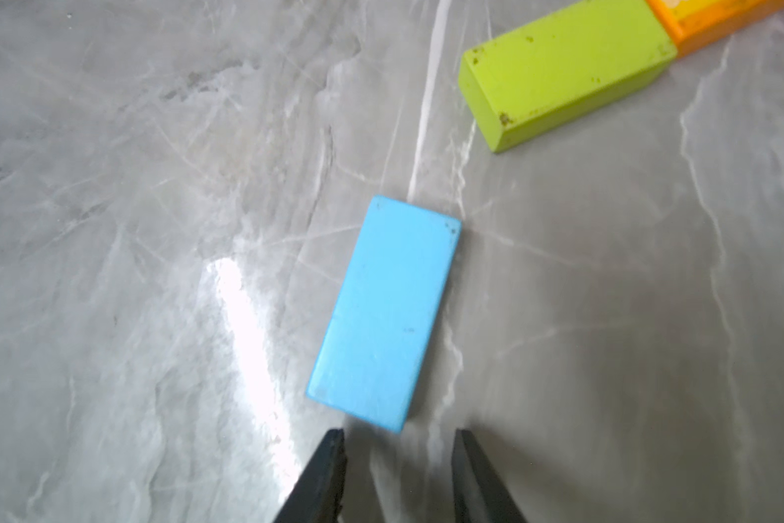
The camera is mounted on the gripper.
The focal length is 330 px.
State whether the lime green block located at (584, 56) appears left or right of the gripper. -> right
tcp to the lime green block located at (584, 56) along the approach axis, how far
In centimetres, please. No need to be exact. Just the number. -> 6
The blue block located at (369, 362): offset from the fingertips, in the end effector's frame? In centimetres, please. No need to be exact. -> left 1 / up 2 / forward 1
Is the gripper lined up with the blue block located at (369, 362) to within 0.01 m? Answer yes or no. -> no
